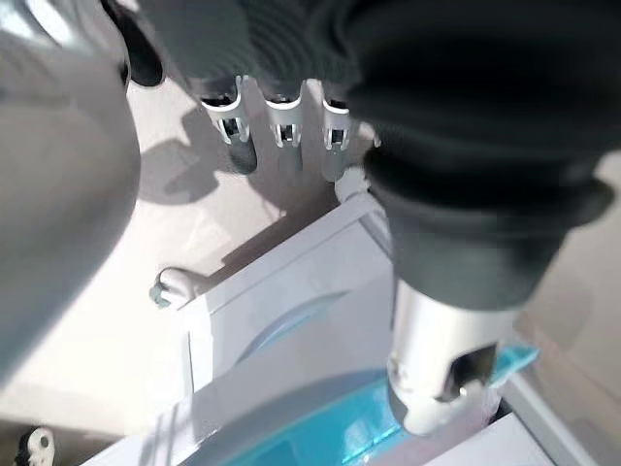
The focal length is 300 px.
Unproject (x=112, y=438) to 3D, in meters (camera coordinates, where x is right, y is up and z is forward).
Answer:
(-0.798, -0.757, 1.277)

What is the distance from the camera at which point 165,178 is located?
0.73 meters

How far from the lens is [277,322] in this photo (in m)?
0.63

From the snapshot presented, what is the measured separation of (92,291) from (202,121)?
55.4 centimetres

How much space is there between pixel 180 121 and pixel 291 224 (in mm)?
372

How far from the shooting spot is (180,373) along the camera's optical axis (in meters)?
0.68

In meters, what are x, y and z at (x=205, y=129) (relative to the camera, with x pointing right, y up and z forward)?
(-0.225, 0.290, 0.693)

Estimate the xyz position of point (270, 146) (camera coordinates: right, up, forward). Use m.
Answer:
(-0.083, 0.275, 0.748)

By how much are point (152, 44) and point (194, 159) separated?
0.744ft

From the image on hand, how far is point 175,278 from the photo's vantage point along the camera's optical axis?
2.829 feet

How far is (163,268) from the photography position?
2.830ft

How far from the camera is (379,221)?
684 millimetres

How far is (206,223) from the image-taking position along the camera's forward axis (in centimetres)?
81.8

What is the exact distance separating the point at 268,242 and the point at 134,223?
34.6cm

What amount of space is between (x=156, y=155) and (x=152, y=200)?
11.2 cm

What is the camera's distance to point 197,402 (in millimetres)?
278

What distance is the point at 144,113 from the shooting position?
2.111 feet
